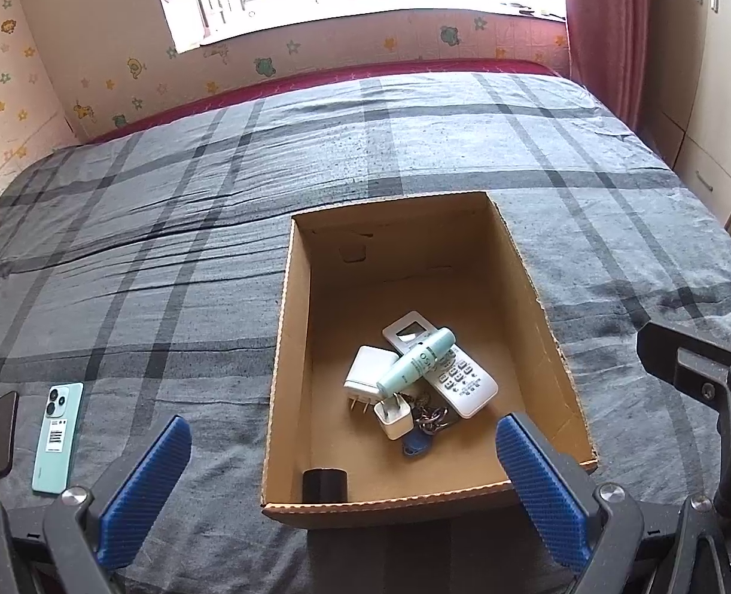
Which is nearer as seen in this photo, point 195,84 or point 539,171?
point 539,171

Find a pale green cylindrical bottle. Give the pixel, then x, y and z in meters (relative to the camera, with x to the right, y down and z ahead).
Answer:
[416, 361], at (0.046, 0.057, 0.326)

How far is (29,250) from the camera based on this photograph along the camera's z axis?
63.9 cm

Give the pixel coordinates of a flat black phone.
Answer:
[2,435]

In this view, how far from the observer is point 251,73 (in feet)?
3.868

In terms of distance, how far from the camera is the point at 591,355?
1.160 feet

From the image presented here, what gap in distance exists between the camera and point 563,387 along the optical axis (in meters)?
0.240

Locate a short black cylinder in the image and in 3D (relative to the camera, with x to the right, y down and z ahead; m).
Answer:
(325, 484), at (-0.031, 0.154, 0.274)

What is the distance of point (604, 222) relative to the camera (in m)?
0.490

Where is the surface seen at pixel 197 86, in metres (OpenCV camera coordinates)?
(-0.647, -0.847, 1.183)

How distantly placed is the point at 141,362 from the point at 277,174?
16.83 inches

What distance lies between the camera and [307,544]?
0.867 ft

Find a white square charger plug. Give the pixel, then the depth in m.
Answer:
(365, 369), 0.350 m

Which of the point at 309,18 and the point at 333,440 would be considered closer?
the point at 333,440

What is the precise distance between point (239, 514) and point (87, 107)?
1.750 m

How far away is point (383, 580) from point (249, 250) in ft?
1.520

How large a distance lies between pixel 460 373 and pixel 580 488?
0.883 ft

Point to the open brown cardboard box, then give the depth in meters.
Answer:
(282, 352), 0.279 meters

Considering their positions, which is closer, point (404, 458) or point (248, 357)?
point (404, 458)

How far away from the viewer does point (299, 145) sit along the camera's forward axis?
0.726m

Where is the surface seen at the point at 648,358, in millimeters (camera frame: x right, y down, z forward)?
(98, 20, 98)

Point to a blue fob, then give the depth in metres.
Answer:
(416, 444), 0.316 metres

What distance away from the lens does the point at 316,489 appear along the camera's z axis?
0.891 ft
